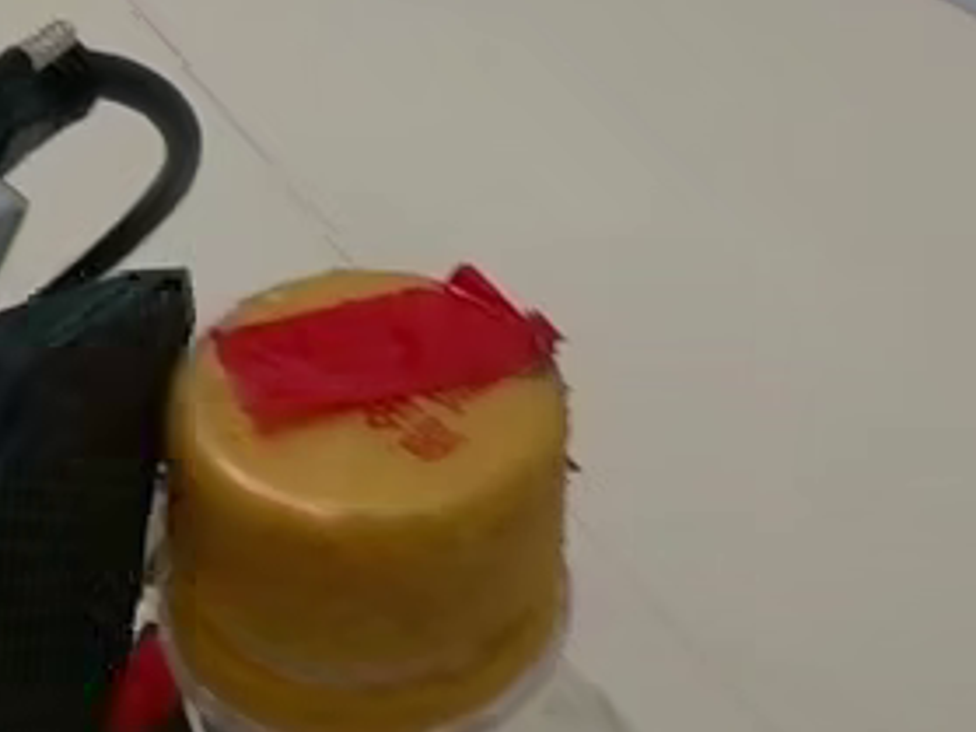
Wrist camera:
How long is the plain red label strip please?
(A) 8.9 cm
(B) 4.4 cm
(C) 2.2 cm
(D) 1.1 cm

(C)

